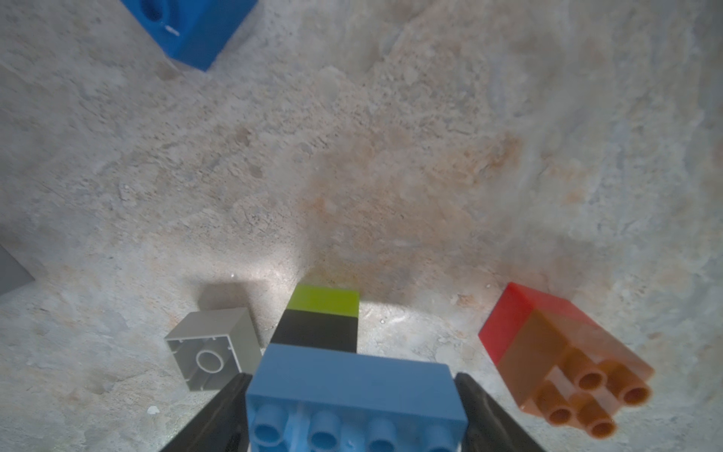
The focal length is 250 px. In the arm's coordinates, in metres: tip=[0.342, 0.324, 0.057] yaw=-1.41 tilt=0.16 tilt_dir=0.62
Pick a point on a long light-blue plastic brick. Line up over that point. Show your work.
Long light-blue plastic brick: at (351, 375)
Going straight down, the gripper lands at: (357, 315)
Error right in the picture ≈ 0.001 m
Error up in the picture ≈ 0.019 m, after correcting for the viewing angle (in raw pixels, the point is below the landing spot)
Picture right, in the arm's axes = (cos(yaw), sin(yaw)) = (cos(-1.41), sin(-1.41)) = (0.160, -0.987)
Picture up, in the arm's axes = (-sin(yaw), cos(yaw)) = (0.987, 0.160)
Move = error right · picture right + error up · picture up = 0.001 · (0.160, -0.987) + 0.019 · (0.987, 0.160) = (0.019, 0.002) m
Goal = tip + move = (0.342, 0.324) + (0.019, 0.002) = (0.361, 0.326) m
Distance to move = √(0.019² + 0.002²) = 0.019 m
Lined up before the move (within 0.02 m)? 0.019 < 0.02, so yes
